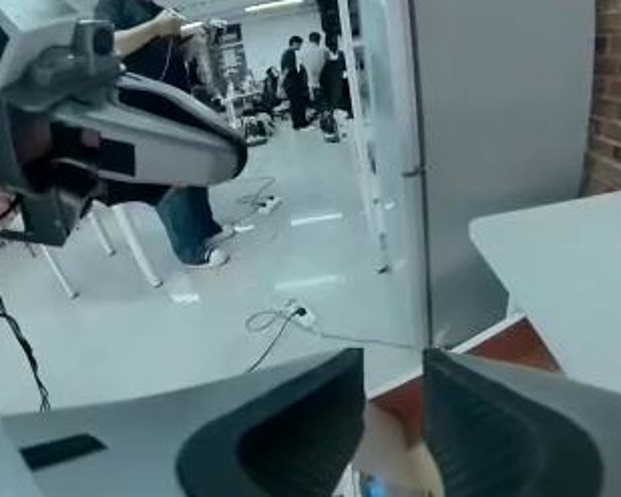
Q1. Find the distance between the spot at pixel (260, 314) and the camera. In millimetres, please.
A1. Depth: 1432 millimetres.

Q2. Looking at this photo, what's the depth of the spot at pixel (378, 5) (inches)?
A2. Its depth is about 20.4 inches.

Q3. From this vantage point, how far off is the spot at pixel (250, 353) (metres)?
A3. Approximately 1.260 metres.

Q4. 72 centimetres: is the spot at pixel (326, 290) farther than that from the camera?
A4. Yes.

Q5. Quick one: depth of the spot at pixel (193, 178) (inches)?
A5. Depth: 6.6 inches.

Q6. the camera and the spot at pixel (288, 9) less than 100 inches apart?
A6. No.

